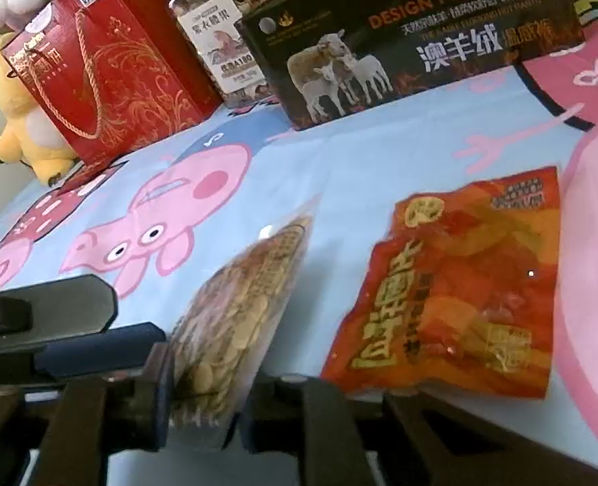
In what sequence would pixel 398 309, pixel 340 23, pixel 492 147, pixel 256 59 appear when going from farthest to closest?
1. pixel 256 59
2. pixel 340 23
3. pixel 492 147
4. pixel 398 309

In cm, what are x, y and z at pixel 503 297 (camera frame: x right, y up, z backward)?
(5.8, -1.5, -13.3)

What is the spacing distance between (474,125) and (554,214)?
9.1cm

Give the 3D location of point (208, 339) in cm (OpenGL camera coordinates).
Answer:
(-2.3, -2.5, -12.7)

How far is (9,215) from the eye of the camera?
635 mm

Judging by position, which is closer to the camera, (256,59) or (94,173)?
(256,59)

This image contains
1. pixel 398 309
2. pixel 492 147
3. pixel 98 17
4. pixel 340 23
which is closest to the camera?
pixel 398 309

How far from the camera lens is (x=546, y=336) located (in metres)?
0.120

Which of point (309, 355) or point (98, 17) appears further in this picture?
point (98, 17)

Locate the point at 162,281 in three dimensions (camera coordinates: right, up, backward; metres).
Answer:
(-0.071, -0.020, -0.256)

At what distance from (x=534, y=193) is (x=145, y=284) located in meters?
0.197

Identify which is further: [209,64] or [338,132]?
[209,64]

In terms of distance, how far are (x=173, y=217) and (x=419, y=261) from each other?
7.73 inches

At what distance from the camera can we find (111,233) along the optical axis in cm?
35.0

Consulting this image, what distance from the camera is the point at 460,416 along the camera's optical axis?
79mm

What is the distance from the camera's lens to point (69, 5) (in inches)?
16.83

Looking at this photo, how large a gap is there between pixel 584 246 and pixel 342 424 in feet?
0.345

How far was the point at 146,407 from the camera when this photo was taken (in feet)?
0.285

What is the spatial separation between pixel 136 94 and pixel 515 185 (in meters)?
0.424

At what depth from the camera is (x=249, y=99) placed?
45.8 cm

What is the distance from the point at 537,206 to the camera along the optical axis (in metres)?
0.151

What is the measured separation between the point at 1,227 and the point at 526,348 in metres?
0.666

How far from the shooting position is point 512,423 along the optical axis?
113 mm
